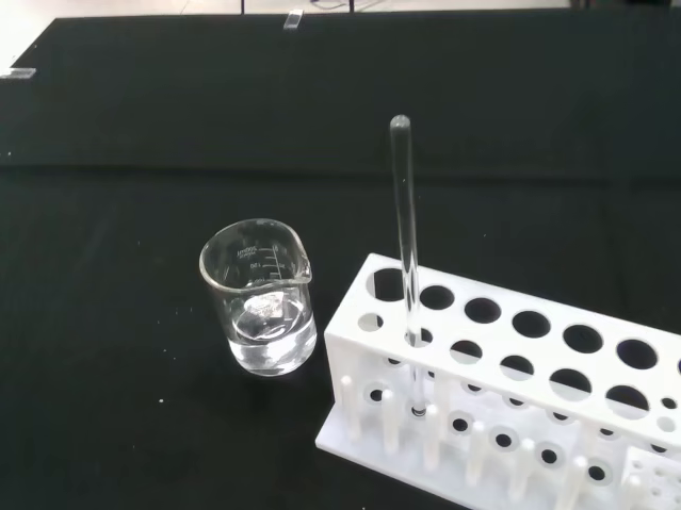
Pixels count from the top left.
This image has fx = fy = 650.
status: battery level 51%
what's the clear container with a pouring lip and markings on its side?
a glass beaker

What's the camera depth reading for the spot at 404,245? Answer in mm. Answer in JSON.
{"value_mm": 308}

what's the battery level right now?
the battery level is 51%.

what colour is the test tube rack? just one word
white

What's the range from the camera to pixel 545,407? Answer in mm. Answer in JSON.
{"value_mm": 344}

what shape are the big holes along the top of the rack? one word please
round

